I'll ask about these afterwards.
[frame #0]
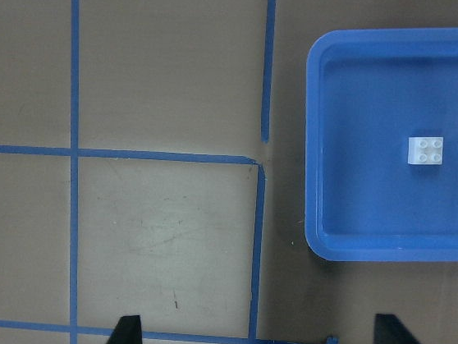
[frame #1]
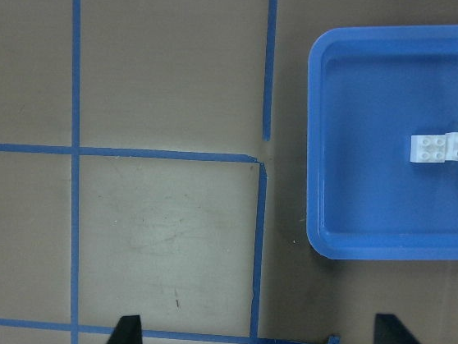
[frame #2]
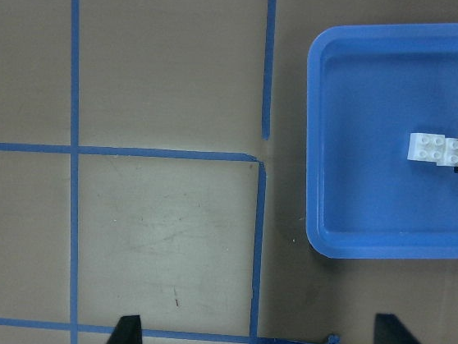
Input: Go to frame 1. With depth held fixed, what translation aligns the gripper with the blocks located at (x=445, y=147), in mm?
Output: right 236, then up 66
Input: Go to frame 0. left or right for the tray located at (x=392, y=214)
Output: right
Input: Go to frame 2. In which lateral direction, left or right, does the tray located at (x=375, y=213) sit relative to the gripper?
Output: right
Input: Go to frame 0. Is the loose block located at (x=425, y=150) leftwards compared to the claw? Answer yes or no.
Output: no
